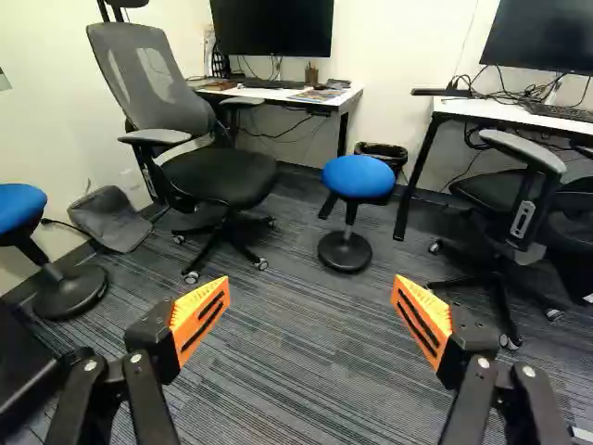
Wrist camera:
### Let me check the distance from the spot at pixel (255,94) to the blue round-seated stool near (358,176). No need to be exact.
90 cm.

### camera to the spot at pixel (455,377) distance pls
No need to be exact.
11 cm.

### Range to the blue round-seated stool near (358,176)? No need to be exact.
91 cm.

### How distant is the spot at pixel (455,377) from the spot at pixel (95,198)? No need to be exact.
174 cm.

